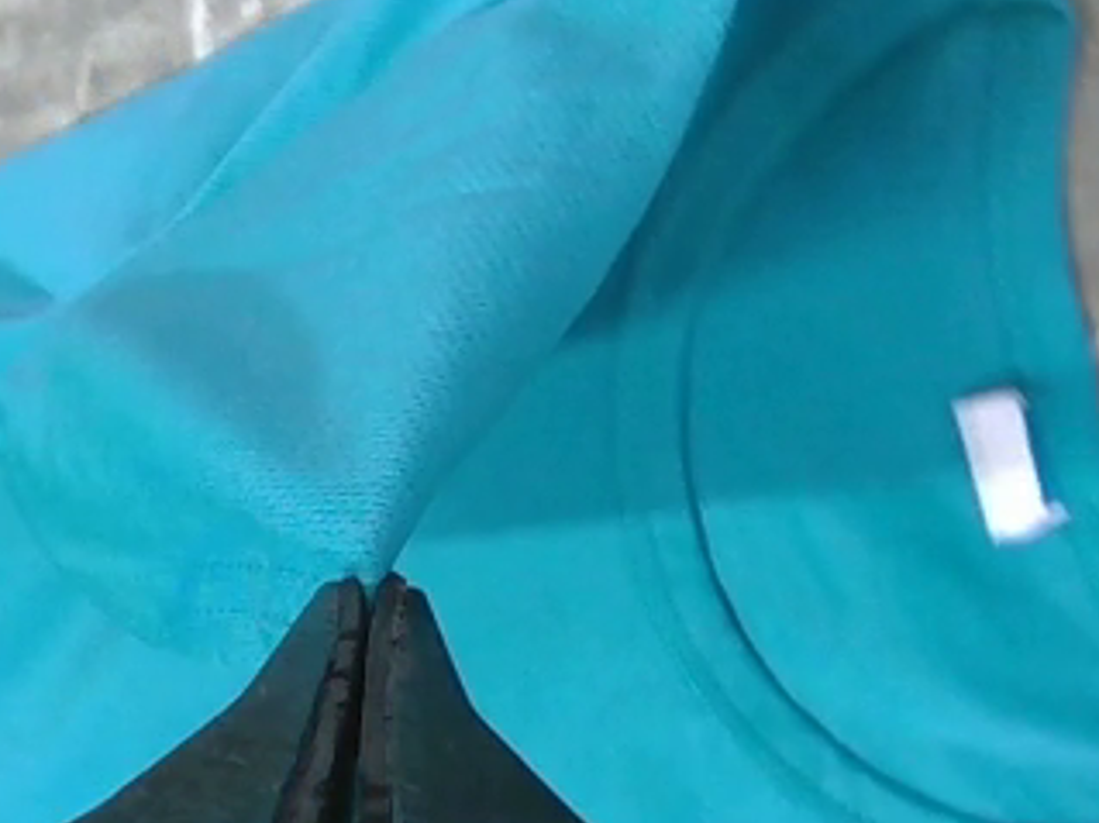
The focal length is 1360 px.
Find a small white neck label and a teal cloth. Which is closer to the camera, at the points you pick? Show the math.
Small white neck label: at (993, 418), depth: about 25.1 cm
Teal cloth: at (573, 273), depth: about 19.8 cm
Comparison: 19.8 < 25.1
Closer: teal cloth
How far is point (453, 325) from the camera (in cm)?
18.5
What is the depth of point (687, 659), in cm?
28.6
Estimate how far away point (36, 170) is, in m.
0.32
